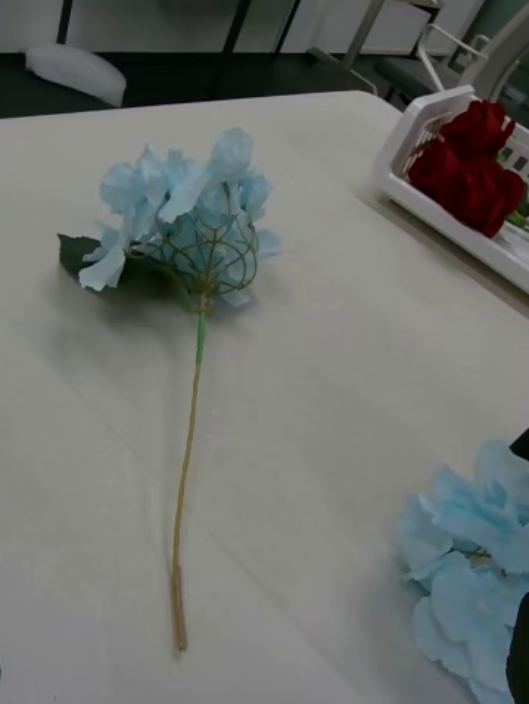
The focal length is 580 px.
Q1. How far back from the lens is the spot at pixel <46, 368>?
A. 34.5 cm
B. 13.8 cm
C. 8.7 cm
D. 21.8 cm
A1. A.

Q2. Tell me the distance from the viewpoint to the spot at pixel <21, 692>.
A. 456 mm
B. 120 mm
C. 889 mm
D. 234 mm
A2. D.

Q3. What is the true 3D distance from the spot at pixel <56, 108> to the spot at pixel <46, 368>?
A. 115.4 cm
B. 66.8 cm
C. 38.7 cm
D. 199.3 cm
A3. D.

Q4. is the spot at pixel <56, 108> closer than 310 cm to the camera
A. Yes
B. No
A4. A.

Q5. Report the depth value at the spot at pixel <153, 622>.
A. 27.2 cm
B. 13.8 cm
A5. A.

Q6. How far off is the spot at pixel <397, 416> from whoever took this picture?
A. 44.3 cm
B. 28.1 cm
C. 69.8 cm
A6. A.

